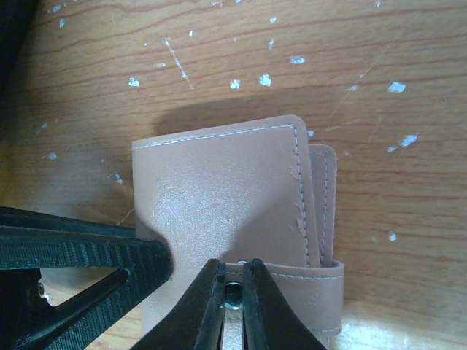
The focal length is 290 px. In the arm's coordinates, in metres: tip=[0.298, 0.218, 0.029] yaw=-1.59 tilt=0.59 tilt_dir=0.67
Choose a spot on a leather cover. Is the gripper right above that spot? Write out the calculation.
Leather cover: at (230, 193)
Spot straight below the gripper: (237, 270)
Error right in the picture ≈ -0.003 m
Error up in the picture ≈ 0.026 m
Picture right, in the arm's axes = (cos(yaw), sin(yaw)) = (cos(-1.59), sin(-1.59)) = (-0.019, -1.000)
Picture up, in the arm's axes = (-sin(yaw), cos(yaw)) = (1.000, -0.019)
Move = error right × picture right + error up × picture up = -0.003 × (-0.019, -1.000) + 0.026 × (1.000, -0.019) = (0.026, 0.003) m
Target = tip + move = (0.298, 0.218) + (0.026, 0.003) = (0.324, 0.221) m
Distance to move = √(0.026² + 0.003²) = 0.026 m
Lined up (within 0.02 m)? 0.026 ≥ 0.02, so no
